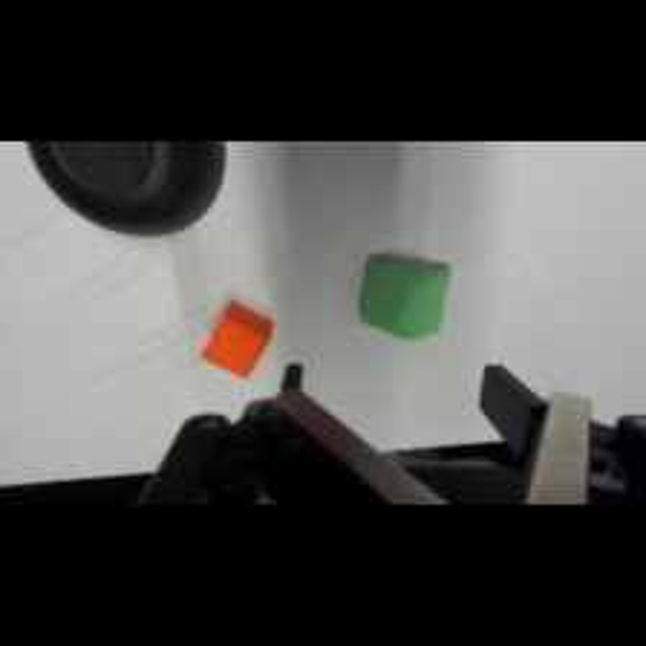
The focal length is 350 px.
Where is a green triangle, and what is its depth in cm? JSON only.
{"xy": [405, 292], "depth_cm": 37.0}
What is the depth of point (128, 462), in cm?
46.9
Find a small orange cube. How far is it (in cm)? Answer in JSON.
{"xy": [237, 338], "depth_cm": 36.9}
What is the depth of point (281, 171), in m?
0.361
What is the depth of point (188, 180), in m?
0.324
